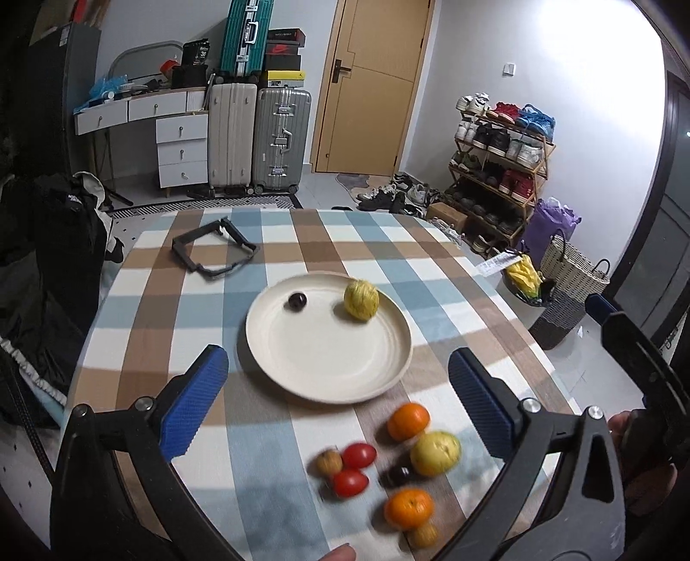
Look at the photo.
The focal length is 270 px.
The yellow-green fruit at pixel [361, 299] — how wide is it in reality? I need it in millimeters. Return JSON. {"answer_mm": 51}
Estimate the real-world distance between the cream plate at pixel [302, 367] and the yellow-green fruit at pixel [361, 299]. I need it in millimeters. Return JSON. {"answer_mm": 113}
Estimate the distance from the camera to the small dark plum. I need it in millimeters. Return JSON. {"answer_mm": 337}
When you look at this photo, can you tell me which of the two, the yellow-green fruit at pixel [361, 299] or the larger yellow fruit at pixel [434, 453], is positioned farther away from the camera that took it? Return JSON. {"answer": "yellow-green fruit"}
Work out which of the checked tablecloth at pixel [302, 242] and the cream plate is closer to the camera. Return JSON. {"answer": "cream plate"}
